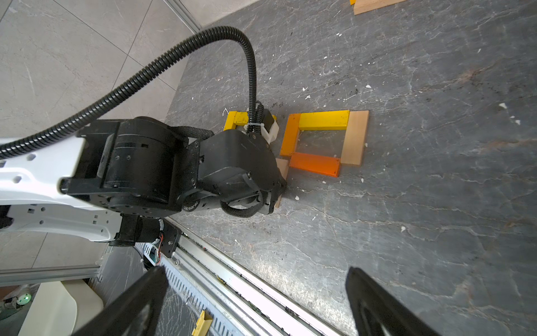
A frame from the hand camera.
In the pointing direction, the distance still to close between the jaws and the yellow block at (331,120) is 28 cm.
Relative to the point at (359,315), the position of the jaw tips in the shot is higher.
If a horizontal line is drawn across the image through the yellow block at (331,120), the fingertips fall below it.
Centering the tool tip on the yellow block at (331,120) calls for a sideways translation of 13 cm right.
